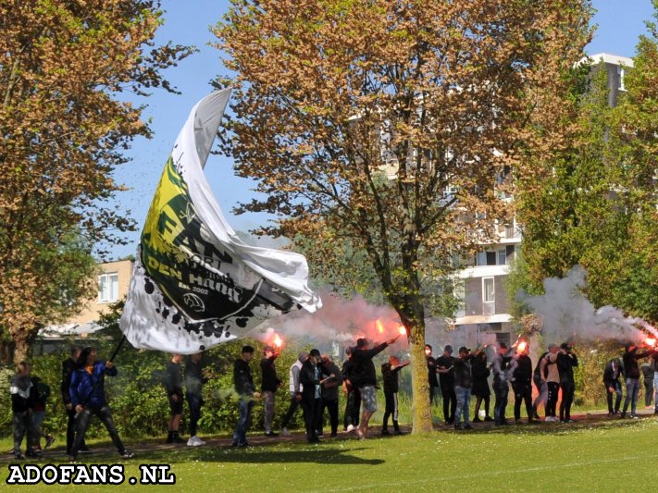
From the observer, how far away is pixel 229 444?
24.8 metres

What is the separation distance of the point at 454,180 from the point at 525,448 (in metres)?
6.55

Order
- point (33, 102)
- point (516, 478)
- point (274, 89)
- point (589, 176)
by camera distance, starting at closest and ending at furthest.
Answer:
point (516, 478), point (33, 102), point (274, 89), point (589, 176)

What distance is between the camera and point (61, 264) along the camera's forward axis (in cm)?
2716

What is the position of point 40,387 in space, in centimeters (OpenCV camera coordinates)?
(-563, 274, 2301)

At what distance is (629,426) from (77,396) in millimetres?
13362

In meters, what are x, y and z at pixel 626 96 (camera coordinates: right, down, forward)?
(10.37, -5.22, 40.87)

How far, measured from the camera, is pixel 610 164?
147 feet

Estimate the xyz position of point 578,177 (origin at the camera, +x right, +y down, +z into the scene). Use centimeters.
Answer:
(931, -259, 4379)

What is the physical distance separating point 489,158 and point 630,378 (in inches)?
361

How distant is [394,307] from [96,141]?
779 centimetres

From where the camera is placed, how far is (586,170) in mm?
43939

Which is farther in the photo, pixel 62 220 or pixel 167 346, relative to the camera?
pixel 62 220

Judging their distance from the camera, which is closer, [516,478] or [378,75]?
[516,478]

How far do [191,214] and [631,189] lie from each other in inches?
1072

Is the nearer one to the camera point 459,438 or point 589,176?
point 459,438

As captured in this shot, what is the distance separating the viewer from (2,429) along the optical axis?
2883cm

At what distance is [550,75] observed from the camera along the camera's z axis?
25.7m

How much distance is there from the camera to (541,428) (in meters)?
27.7

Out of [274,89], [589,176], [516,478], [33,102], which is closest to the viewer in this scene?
[516,478]

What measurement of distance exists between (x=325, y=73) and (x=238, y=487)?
10.7 metres

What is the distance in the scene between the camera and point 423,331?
86.8ft

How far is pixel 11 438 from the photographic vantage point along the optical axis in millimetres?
28279
